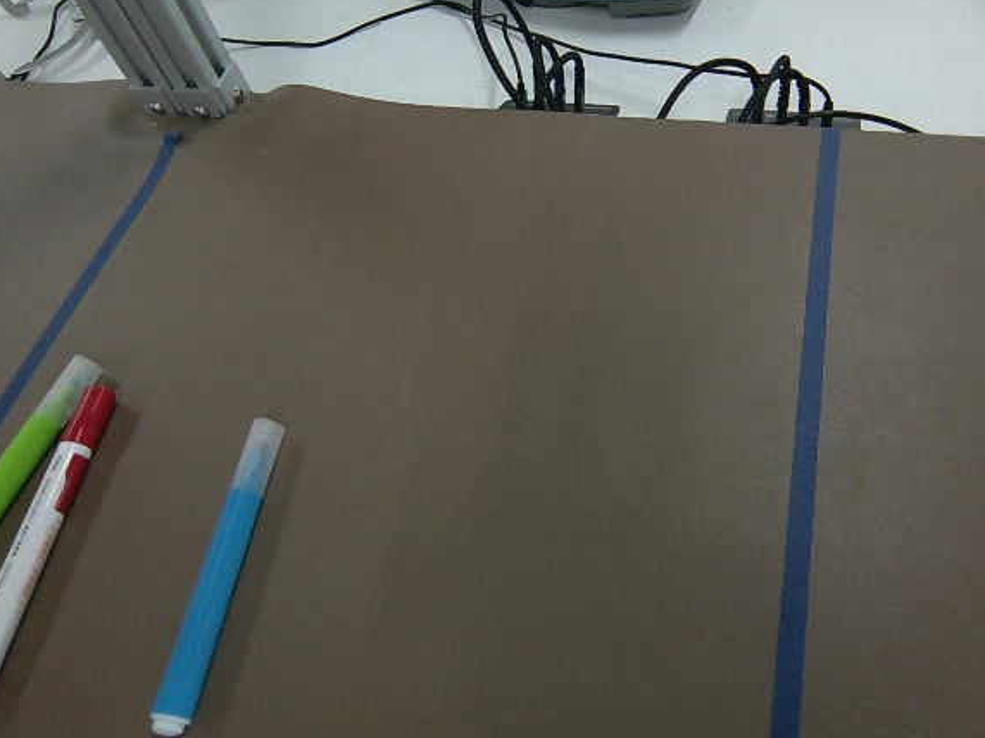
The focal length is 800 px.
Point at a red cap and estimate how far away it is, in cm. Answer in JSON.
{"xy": [85, 428], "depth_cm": 38.9}
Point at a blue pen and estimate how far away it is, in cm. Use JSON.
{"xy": [181, 687], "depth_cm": 31.2}
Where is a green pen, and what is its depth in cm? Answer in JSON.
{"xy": [28, 449], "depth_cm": 38.5}
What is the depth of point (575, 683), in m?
0.30
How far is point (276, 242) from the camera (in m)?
0.46
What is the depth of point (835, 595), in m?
0.31
